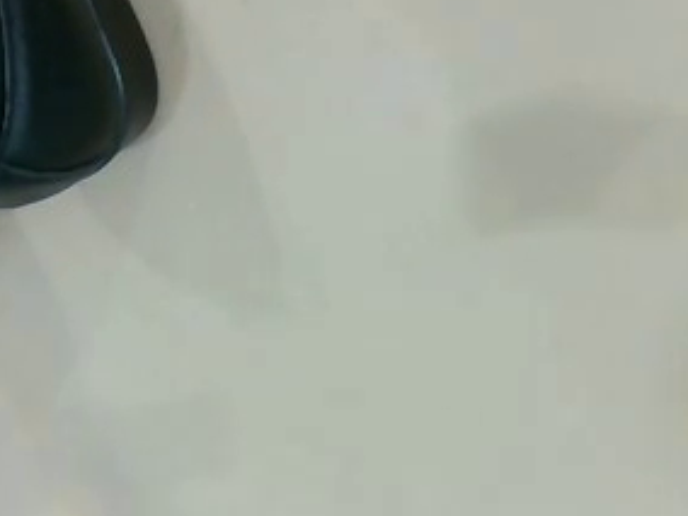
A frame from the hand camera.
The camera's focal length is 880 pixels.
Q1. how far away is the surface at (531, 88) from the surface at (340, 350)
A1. 12 cm.

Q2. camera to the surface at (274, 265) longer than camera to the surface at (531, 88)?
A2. Yes.

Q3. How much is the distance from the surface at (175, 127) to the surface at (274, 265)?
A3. 6 cm.

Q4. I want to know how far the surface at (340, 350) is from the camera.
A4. 33 cm.

